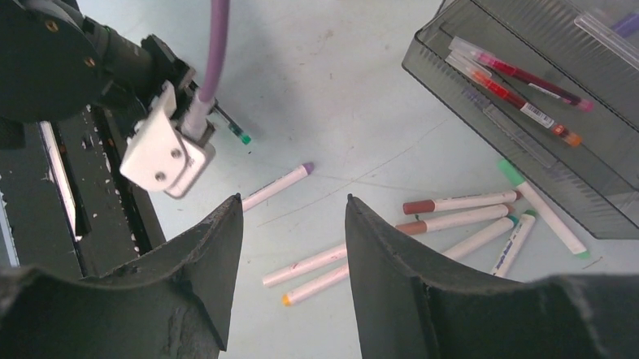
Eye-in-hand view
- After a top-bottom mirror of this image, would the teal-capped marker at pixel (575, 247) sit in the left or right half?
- Right.
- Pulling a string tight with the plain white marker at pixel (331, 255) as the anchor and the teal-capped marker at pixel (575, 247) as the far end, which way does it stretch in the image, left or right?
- Right.
